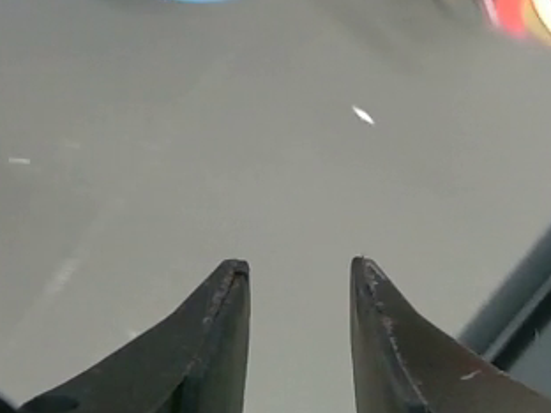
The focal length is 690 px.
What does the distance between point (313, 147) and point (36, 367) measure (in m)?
0.158

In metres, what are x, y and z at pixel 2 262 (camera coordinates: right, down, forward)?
(-0.113, 0.023, 0.290)

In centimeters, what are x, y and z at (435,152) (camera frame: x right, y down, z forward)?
(7.3, -2.5, 31.4)

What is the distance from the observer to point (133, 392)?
80 mm

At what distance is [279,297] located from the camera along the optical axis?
0.325 meters

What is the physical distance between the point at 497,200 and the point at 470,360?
0.255 meters

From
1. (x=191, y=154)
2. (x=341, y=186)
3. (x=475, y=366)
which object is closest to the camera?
(x=475, y=366)

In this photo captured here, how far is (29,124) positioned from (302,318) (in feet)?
0.499

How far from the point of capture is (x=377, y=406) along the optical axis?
90 mm

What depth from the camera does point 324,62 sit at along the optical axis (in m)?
0.287

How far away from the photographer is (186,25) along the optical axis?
0.885 ft

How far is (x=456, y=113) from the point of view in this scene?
309 millimetres

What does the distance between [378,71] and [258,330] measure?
0.133 metres

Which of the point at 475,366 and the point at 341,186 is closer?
the point at 475,366

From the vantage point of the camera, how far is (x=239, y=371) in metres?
0.123

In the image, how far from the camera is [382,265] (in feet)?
1.086

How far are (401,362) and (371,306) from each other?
2.4 centimetres

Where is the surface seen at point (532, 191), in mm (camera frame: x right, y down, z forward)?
(126, -7, 333)

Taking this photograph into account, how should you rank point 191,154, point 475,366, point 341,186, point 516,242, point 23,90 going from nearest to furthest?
point 475,366 → point 23,90 → point 191,154 → point 341,186 → point 516,242

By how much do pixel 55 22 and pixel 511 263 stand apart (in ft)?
0.792

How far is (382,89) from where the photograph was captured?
0.975 feet

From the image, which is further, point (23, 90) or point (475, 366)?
point (23, 90)

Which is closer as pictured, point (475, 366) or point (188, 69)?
point (475, 366)
